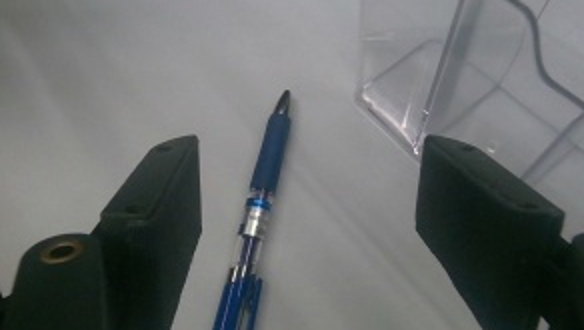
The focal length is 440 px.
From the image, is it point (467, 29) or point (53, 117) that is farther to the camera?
point (53, 117)

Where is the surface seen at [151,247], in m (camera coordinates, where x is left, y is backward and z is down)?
(0.022, -0.066, 0.013)

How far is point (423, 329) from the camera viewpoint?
0.559ft

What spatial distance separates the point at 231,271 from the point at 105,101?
12.1 cm

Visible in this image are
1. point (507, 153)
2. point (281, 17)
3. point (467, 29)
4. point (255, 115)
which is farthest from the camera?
point (281, 17)

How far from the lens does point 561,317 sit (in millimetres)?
66

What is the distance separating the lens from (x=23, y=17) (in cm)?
26.1

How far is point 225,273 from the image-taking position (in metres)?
0.184

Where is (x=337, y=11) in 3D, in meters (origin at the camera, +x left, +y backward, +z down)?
(-0.025, -0.243, -0.087)

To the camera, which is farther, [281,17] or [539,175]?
[281,17]

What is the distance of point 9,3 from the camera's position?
0.268 metres

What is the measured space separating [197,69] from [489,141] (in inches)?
5.93

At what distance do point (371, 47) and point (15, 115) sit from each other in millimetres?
194

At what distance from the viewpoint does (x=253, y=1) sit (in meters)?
0.252

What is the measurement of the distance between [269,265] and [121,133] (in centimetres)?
10.4

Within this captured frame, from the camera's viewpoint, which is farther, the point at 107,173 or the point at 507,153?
the point at 107,173

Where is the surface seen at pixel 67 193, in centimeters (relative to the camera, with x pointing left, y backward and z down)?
(11.0, -20.6, 1.4)

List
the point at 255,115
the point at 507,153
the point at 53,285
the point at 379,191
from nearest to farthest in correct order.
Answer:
the point at 53,285, the point at 507,153, the point at 379,191, the point at 255,115

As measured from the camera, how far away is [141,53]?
24.0 cm

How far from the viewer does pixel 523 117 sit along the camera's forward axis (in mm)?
130

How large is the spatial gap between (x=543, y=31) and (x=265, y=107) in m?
0.147

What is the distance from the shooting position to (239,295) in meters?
0.170

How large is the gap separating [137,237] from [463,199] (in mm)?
58
